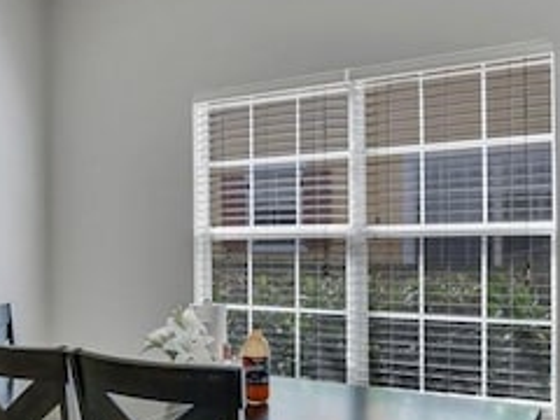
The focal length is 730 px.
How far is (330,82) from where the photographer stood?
3.57 meters

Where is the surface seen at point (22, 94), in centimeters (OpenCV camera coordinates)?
(-152, -69, 412)

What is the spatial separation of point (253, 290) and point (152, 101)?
119cm

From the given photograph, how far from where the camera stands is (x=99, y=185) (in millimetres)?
4131

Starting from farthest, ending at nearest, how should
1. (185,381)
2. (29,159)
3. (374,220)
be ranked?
(29,159) > (374,220) > (185,381)

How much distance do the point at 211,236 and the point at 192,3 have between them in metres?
1.25

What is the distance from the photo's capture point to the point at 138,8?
4.07m

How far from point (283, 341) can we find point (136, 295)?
2.89ft

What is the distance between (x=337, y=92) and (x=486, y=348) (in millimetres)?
1304

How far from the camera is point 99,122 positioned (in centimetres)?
416

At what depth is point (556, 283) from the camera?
124 inches

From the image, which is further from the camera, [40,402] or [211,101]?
[211,101]

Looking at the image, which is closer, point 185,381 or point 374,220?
point 185,381

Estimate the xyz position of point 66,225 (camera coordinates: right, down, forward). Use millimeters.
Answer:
(-1283, 88, 4225)

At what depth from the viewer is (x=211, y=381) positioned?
161 cm

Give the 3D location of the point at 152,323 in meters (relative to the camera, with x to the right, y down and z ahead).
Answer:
(-0.70, 0.62, 3.94)

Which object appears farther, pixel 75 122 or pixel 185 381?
pixel 75 122

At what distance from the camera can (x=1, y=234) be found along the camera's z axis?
3920 millimetres

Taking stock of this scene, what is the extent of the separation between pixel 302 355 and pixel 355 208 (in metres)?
0.75

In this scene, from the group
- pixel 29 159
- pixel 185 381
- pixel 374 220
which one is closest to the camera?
pixel 185 381

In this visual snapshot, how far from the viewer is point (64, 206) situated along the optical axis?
4.24 m

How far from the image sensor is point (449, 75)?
338 cm

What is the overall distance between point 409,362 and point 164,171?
157cm
